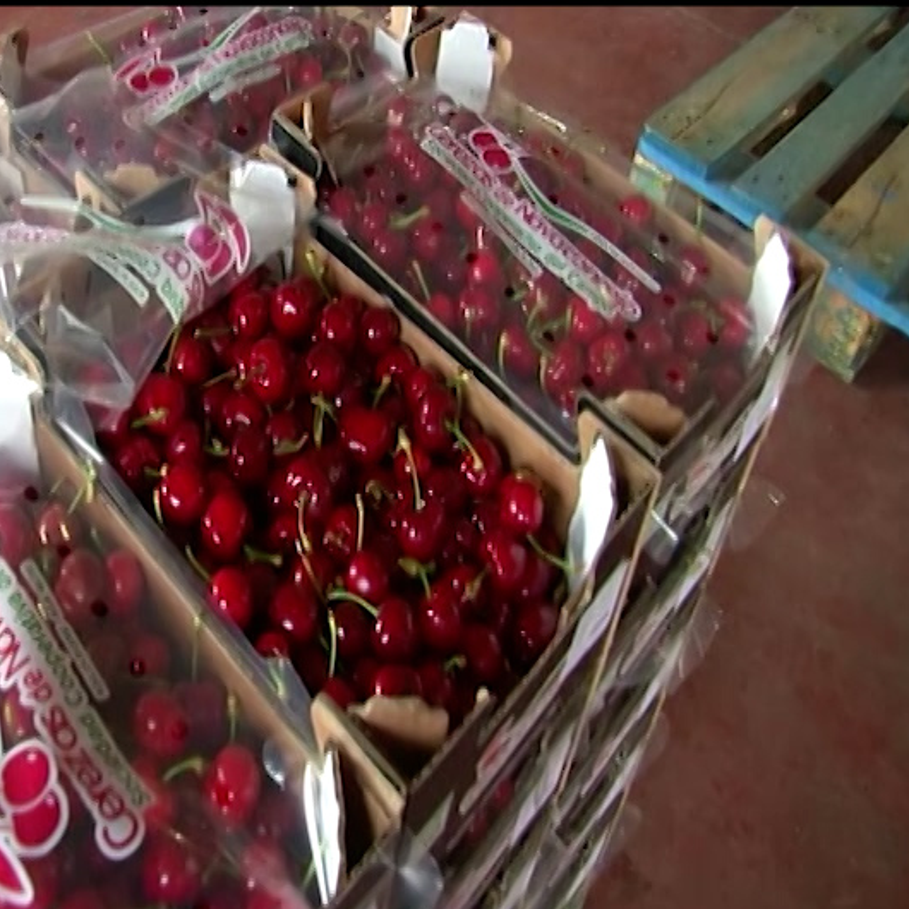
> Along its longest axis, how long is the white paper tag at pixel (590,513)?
7.8 cm
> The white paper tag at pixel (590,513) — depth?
100.4 cm
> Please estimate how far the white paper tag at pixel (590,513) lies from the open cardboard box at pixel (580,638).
6.6 cm
